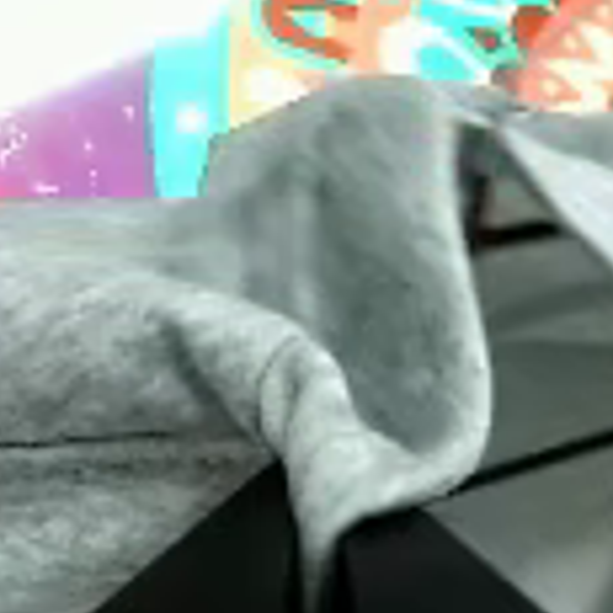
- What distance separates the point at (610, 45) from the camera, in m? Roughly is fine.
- approx. 0.63m
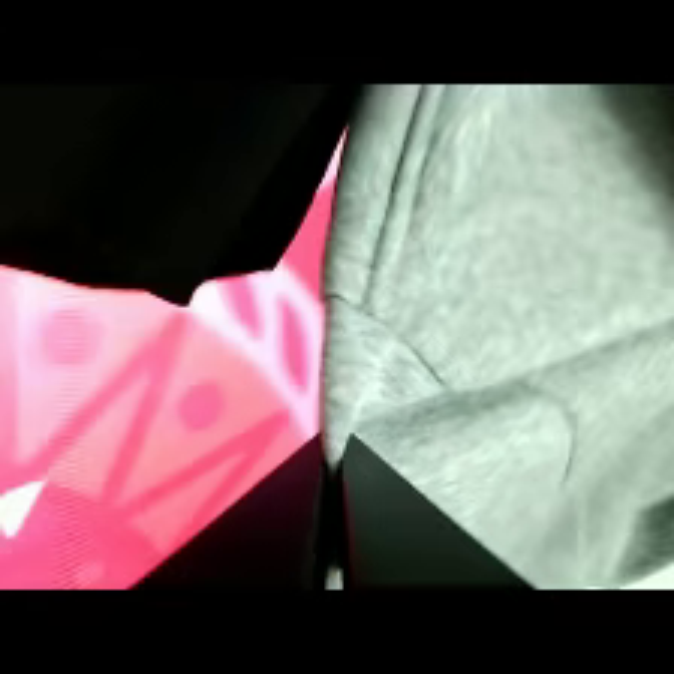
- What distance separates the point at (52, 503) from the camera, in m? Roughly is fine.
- approx. 0.22m
